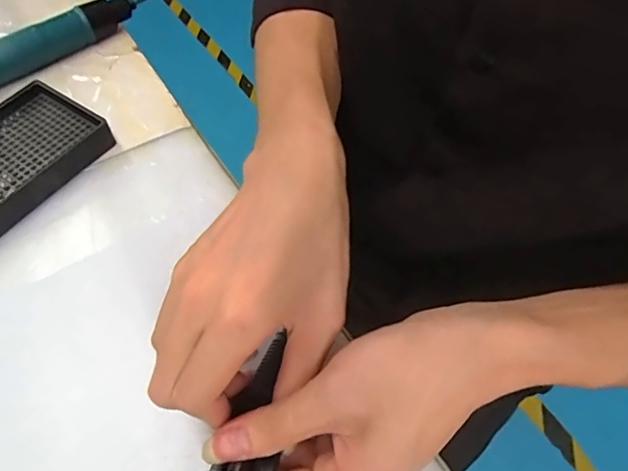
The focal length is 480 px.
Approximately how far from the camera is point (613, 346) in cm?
22.4

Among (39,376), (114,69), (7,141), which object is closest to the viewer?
(39,376)

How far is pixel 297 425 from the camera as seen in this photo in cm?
20.5

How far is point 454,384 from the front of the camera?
0.672 feet

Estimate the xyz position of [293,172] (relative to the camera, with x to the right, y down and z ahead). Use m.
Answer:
(-0.011, -0.029, 0.229)

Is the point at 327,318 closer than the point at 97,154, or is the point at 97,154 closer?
the point at 327,318

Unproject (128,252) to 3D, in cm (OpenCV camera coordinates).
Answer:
(-13.1, 1.2, 32.4)

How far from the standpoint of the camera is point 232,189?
14.26 inches

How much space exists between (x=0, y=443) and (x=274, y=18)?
320 millimetres

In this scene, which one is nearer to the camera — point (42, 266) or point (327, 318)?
point (327, 318)

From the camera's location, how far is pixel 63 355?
283 mm

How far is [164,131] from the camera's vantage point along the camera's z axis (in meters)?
0.393

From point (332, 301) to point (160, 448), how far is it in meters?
0.130

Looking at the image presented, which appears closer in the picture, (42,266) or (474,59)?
(474,59)

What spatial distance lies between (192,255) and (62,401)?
0.138m

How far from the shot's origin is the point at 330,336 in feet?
0.733

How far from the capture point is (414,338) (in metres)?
0.210

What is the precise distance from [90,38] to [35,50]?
0.052 m

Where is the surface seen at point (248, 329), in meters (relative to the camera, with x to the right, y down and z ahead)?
(-0.027, 0.038, 0.189)

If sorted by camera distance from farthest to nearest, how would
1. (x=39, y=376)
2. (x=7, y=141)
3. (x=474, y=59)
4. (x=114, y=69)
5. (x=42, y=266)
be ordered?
1. (x=114, y=69)
2. (x=7, y=141)
3. (x=42, y=266)
4. (x=39, y=376)
5. (x=474, y=59)

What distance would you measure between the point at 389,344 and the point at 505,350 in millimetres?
47

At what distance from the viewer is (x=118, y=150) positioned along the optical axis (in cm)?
37.5

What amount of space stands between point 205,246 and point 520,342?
0.142 meters
